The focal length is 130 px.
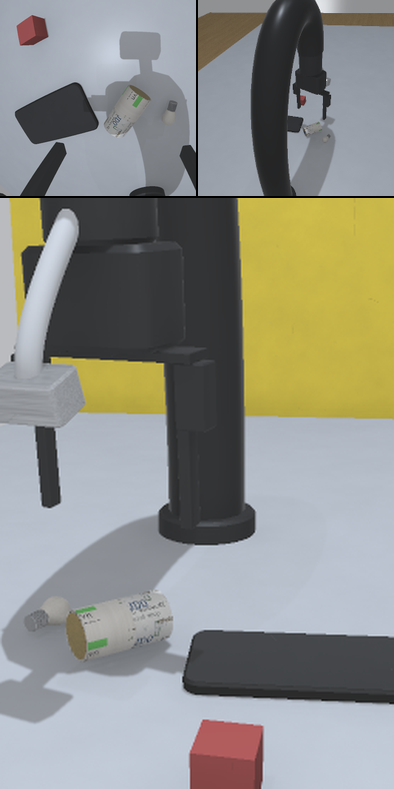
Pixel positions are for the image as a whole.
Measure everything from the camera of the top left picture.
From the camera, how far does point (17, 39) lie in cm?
17.2

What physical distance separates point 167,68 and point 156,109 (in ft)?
0.191

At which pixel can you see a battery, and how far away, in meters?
(126, 111), 0.141 meters

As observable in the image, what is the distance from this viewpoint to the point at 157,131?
179mm

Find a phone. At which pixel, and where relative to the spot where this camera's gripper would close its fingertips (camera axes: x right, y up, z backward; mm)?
(57, 115), offset (-79, 15, -101)

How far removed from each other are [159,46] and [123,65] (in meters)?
0.052

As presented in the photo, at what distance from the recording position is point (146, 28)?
0.134 meters

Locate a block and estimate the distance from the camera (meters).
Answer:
[32,30], 0.133 meters

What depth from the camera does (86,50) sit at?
15.8 cm

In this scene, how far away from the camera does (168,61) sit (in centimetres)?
14.2

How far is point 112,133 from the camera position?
155 millimetres

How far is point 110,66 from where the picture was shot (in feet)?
0.524

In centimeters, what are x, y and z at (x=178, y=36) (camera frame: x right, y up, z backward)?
(9.8, 7.8, -12.7)

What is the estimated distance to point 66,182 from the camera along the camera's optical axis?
276 mm

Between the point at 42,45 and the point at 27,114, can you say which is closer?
the point at 42,45

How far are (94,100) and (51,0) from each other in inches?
6.25

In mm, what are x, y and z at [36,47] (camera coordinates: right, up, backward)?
(-94, 72, -170)

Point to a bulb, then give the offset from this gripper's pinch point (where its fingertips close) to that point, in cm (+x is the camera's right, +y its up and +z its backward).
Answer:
[170,113], offset (7.4, 2.0, -5.8)

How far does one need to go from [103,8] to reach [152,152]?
9.12 inches
